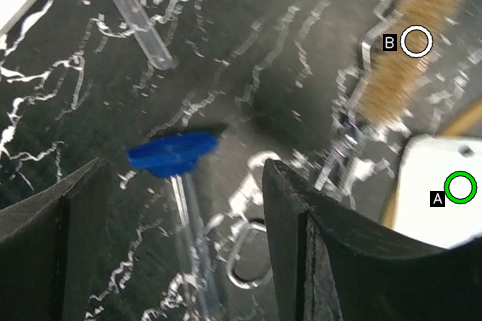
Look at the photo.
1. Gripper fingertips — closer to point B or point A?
point B
